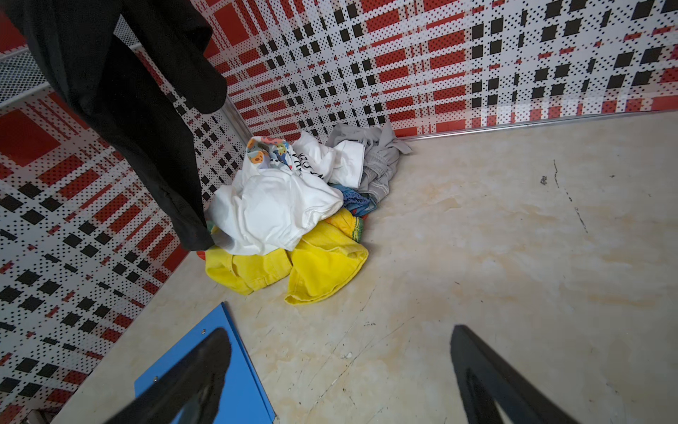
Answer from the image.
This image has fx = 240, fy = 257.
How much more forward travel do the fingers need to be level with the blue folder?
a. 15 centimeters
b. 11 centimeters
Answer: b
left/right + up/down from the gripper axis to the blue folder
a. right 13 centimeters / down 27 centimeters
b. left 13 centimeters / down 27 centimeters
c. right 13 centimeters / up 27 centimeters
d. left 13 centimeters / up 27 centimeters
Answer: b
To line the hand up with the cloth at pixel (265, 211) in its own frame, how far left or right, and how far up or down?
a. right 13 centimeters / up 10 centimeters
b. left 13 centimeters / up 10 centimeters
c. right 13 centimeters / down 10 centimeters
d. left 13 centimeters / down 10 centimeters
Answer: d
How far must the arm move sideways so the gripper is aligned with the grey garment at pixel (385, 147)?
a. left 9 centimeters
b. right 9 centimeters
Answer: b
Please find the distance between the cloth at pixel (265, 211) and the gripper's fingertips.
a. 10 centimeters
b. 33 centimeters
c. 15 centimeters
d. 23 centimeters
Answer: b
